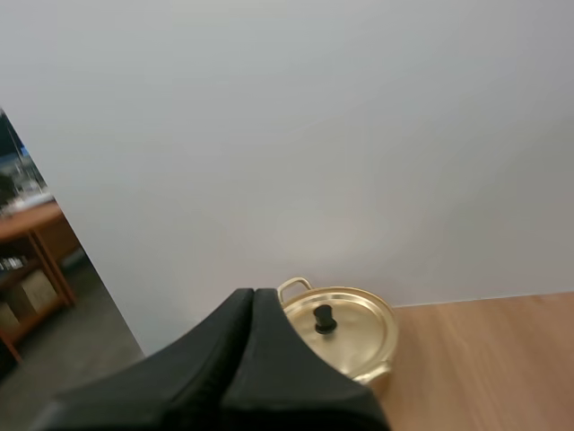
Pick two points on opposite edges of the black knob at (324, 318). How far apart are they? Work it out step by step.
True size ≈ 3.3 cm
Edges: (323, 304), (326, 333)
Apparent size = √((326 - 323)² + (333 - 304)²) = 29 px
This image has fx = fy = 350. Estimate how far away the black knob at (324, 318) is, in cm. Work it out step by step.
Depth = focal length × true size / apparent size = 350 × 3.3 / 29 = 39.8 cm
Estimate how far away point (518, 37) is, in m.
0.365
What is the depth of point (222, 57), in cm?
41.0
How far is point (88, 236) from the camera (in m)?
0.558
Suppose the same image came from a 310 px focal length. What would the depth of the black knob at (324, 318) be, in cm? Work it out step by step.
Depth = focal length × true size / apparent size = 310 × 3.3 / 29 = 35.3 cm
